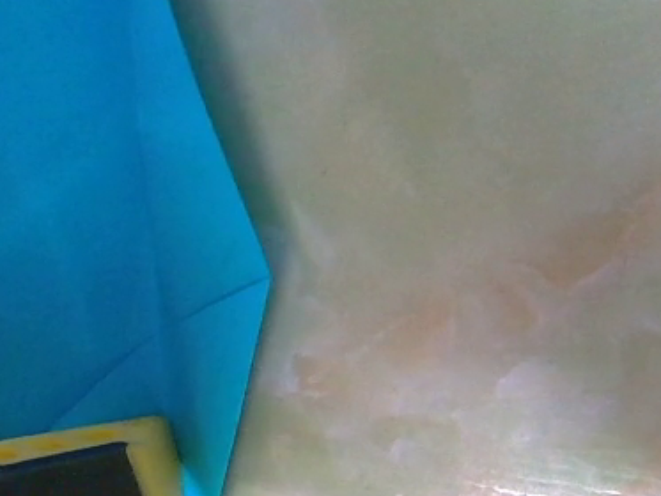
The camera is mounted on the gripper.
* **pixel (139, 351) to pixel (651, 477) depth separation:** 0.07 metres
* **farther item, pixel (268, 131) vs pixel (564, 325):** Pixel (268, 131)
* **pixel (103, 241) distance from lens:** 0.16 metres
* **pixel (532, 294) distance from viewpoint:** 0.11 metres
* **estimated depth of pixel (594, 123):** 0.10 metres
